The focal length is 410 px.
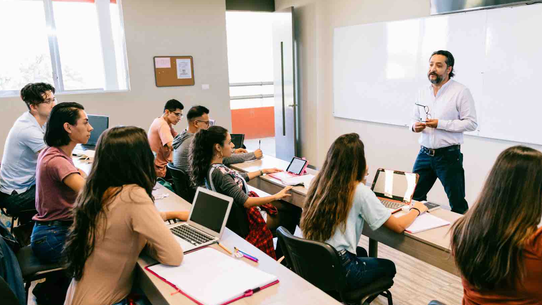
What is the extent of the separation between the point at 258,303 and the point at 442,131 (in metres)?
2.30

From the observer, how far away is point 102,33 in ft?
19.3

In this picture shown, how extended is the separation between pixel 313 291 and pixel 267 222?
1.48 meters

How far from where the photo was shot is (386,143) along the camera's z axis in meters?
4.98

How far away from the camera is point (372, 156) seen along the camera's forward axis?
5.25 metres

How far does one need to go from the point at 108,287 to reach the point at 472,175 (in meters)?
3.59

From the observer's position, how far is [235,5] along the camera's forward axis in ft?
21.2

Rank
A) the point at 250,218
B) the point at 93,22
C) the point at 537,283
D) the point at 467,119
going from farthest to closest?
the point at 93,22
the point at 467,119
the point at 250,218
the point at 537,283

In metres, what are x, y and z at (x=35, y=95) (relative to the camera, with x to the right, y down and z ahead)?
(-1.74, -0.43, 3.09)

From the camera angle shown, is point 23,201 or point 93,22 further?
point 93,22

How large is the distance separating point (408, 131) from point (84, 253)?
3.92 m

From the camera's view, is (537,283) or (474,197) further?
(474,197)

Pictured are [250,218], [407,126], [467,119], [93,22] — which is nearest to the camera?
[250,218]

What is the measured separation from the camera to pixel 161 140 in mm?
3922

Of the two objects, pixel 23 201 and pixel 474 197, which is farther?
pixel 474 197

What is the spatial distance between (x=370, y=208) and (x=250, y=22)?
763cm

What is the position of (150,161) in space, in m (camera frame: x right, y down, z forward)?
(-0.46, 0.03, 1.61)

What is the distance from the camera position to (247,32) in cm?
882

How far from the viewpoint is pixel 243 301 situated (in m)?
1.40

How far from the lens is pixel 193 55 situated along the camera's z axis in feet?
20.4

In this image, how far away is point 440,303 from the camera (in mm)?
1201

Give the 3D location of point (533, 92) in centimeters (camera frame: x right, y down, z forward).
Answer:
(223, -51, 341)

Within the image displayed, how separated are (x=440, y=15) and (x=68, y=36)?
4.72 meters
